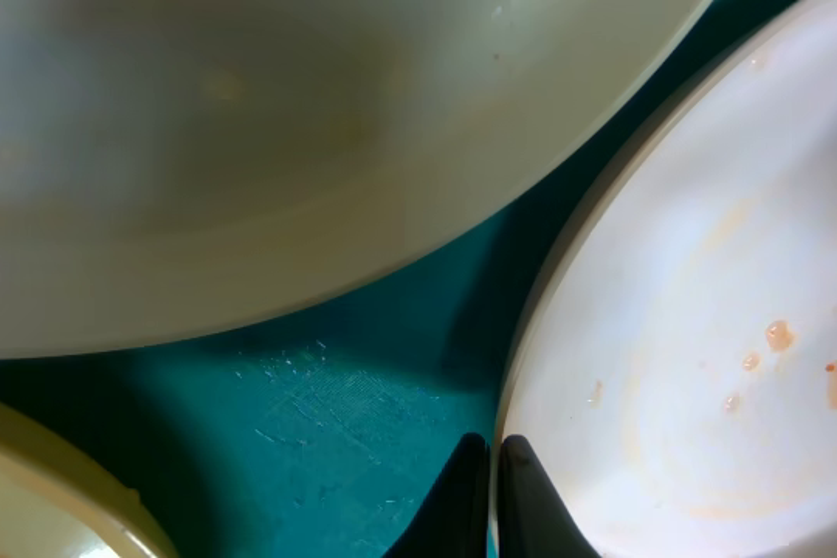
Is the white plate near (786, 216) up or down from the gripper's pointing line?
It's up in the gripper's frame.

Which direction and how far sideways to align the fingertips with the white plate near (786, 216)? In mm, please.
65 mm right, more or less.

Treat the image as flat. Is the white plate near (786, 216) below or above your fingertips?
In the image, the white plate near (786, 216) is above the fingertips.

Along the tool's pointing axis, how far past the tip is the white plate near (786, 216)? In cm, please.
Around 3.4 cm forward.

